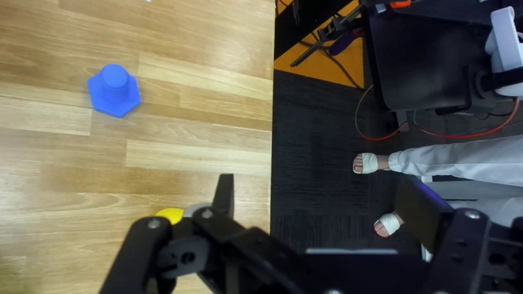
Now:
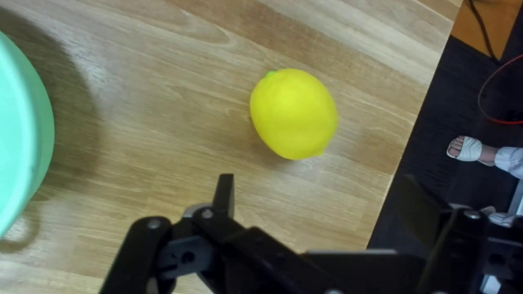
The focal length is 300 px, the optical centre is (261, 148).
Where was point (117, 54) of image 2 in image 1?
[29, 244]
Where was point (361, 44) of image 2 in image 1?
[213, 168]
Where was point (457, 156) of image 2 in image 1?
[362, 171]
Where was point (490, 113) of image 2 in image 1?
[373, 129]
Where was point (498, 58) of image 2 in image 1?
[362, 86]
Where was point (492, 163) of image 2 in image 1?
[389, 168]
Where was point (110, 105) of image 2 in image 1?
[32, 283]
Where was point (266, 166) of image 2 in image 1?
hidden
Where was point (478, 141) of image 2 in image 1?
[372, 154]
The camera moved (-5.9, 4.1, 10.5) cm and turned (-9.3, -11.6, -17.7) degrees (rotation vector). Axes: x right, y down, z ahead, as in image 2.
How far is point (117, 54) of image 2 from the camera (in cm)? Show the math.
Same point in image 1: (29, 244)
Lens distortion: small
Without the rotation = (29, 244) rotated by (9.3, 11.6, 17.7) degrees = (108, 130)
Disparity in y = 130 - 54 = 76 px
Pixels from centre = 130 - 148 = -18 px
Depth = (focal length · move down - pixels from centre · move ahead) / disparity = (300 · 4.1 - (-18) · 10.5) / 76 = (1230 - (-189)) / 76 = 1419 / 76 = 18.7 cm
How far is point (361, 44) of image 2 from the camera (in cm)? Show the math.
Same point in image 1: (213, 168)
Lens distortion: small
Without the rotation = (213, 168) rotated by (9.3, 11.6, 17.7) degrees = (277, 114)
Disparity in x = 277 - 361 = -84 px
Pixels from centre = 277 - 261 = 16 px
Depth = (focal length · move right - pixels from centre · move ahead) / disparity = (300 · (-5.9) - 16 · 10.5) / (-84) = (-1770 - 168) / (-84) = -1938 / (-84) = 23.1 cm
